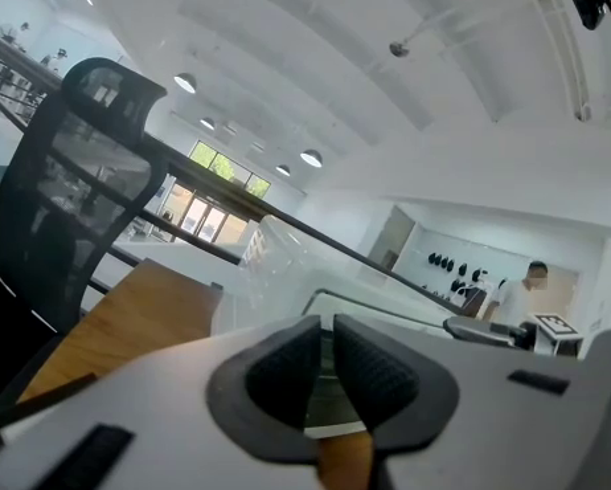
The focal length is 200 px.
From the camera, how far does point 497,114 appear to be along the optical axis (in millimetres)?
1601

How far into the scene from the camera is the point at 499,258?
270.9 cm

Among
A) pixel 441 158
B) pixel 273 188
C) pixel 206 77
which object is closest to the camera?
pixel 441 158

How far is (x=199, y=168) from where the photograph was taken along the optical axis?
0.58m

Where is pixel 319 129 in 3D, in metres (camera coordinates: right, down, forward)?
(0.309, -2.889, 4.470)

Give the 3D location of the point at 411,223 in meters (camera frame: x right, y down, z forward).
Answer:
(2.477, -0.471, 4.247)

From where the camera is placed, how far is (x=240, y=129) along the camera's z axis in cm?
532.5

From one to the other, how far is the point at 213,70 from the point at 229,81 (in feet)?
1.54

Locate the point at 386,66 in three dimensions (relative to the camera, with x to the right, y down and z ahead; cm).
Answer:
(117.5, -263.8, 213.0)

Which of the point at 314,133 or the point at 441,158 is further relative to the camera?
the point at 314,133

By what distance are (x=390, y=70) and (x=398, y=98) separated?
1.744ft

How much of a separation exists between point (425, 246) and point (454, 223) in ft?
2.81

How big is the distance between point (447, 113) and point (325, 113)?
2535mm

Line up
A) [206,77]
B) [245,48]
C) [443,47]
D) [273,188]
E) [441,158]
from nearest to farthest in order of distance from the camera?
1. [443,47]
2. [441,158]
3. [245,48]
4. [206,77]
5. [273,188]

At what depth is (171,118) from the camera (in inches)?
196.66

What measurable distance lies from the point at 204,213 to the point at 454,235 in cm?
714.2

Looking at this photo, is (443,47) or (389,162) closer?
(443,47)

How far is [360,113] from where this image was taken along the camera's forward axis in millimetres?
3400

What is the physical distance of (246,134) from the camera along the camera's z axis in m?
5.42

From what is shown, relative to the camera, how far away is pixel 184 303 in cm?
41.9

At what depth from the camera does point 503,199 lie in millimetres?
1494

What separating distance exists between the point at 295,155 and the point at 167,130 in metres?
4.23

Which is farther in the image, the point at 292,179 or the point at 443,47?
the point at 292,179
